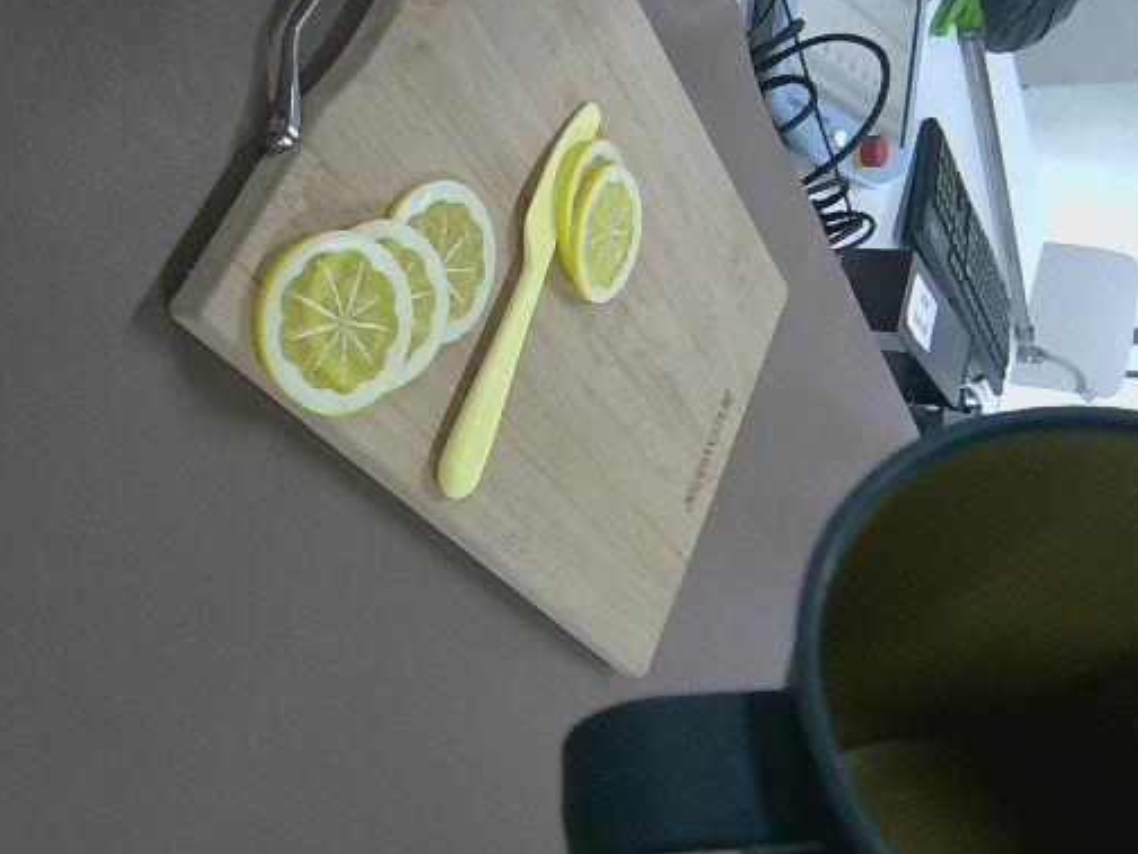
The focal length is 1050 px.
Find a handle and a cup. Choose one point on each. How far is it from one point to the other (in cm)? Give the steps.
Handle: pixel (477, 425), depth ~ 38.7 cm
Cup: pixel (1008, 712), depth ~ 17.1 cm
Difference in the image plane ~ 10.1 cm
Depth difference = 38.7 - 17.1 = 21.6 cm
Straight-line distance = sqrt(difference in the image plane**2 + depth difference**2) = sqrt(10.1**2 + 21.6**2) = 23.8 cm
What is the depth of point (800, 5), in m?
0.79
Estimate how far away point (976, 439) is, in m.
0.12
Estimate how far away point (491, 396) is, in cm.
39.2
